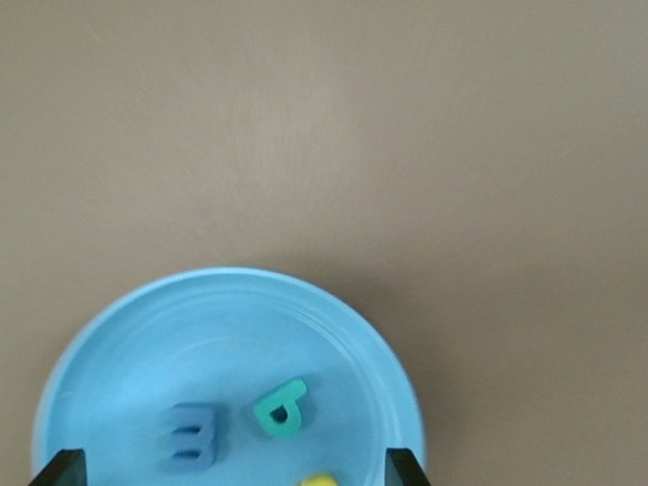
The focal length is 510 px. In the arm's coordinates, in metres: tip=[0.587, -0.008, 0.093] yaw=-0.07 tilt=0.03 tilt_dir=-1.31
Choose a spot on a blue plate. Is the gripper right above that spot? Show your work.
Blue plate: at (217, 337)
Spot straight below the gripper: (247, 364)
Offset right in the image ~ -0.015 m
Offset up in the image ~ 0.014 m
Image right, in the arm's axes = (cos(yaw), sin(yaw)) = (cos(-0.07), sin(-0.07)) = (0.998, -0.070)
Image up, in the arm's axes = (-sin(yaw), cos(yaw)) = (0.070, 0.998)
Move = offset right * image right + offset up * image up = -0.015 * (0.998, -0.070) + 0.014 * (0.070, 0.998) = (-0.014, 0.015) m
Target = tip + move = (0.587, -0.008) + (-0.014, 0.015) = (0.573, 0.007) m
Length of the move = sqrt((-0.014)**2 + 0.015**2) = 0.021 m
Lined up (within 0.02 m)? 0.021 >= 0.02, so no
